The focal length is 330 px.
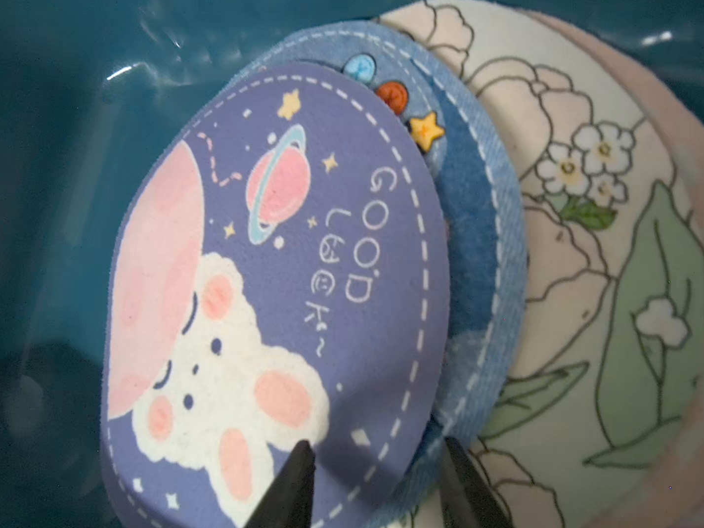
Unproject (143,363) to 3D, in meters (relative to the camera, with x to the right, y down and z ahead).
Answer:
(-0.086, 0.039, 0.147)

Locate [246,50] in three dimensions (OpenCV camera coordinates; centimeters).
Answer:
(-5.1, -9.8, 17.3)

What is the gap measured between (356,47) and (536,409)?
5.01 inches

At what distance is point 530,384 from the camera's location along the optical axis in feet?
0.289

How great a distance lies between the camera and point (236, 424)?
117 millimetres

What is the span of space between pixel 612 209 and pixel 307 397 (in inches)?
4.10

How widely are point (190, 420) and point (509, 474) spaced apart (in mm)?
111

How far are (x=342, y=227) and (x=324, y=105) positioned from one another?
0.043m

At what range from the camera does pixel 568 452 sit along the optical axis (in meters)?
0.085

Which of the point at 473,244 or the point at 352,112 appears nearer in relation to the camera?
the point at 473,244

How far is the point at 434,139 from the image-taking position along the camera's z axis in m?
0.104

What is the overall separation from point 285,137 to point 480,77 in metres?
0.071

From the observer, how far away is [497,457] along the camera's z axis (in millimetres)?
90

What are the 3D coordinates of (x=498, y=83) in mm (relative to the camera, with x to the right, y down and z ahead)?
(48, -54, 105)

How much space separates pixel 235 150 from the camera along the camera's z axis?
139 mm

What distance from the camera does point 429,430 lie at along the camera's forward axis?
0.091 m

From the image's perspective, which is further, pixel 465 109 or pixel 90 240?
pixel 90 240

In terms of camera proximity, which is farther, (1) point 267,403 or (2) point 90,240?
(2) point 90,240

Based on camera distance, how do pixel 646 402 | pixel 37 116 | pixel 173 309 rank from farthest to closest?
pixel 37 116, pixel 173 309, pixel 646 402

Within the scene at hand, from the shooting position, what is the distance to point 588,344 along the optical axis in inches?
3.35

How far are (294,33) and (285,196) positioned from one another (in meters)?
0.072

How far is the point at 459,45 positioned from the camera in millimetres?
112

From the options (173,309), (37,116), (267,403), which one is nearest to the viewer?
(267,403)
